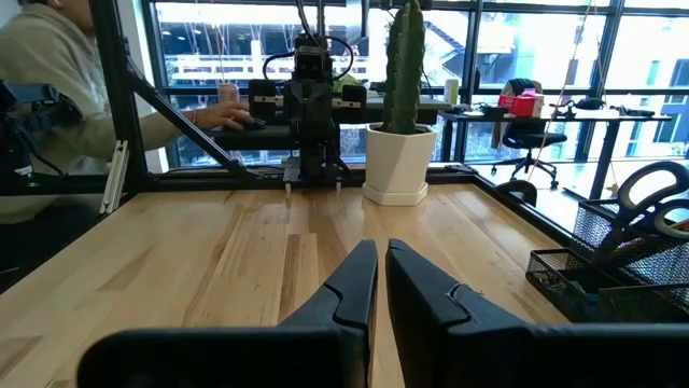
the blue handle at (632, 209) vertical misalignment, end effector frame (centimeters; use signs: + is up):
-7.8
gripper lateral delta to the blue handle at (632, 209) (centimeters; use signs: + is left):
-26.6
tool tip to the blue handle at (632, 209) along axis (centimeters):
22.1
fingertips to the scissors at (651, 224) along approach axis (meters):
0.207
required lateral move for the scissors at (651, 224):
right
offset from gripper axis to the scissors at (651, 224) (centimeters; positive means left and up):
-27.6, -8.8
